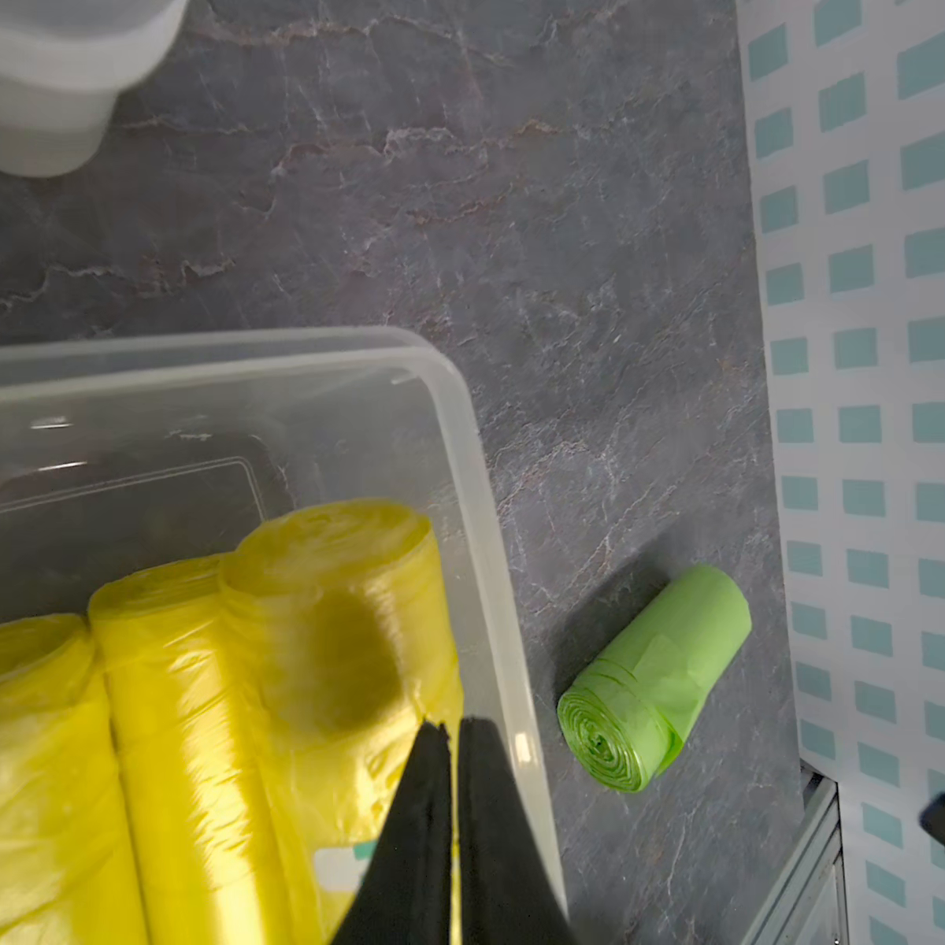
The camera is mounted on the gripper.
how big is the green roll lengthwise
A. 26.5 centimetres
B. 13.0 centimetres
B
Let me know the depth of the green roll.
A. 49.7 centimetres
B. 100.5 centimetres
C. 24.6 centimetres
C
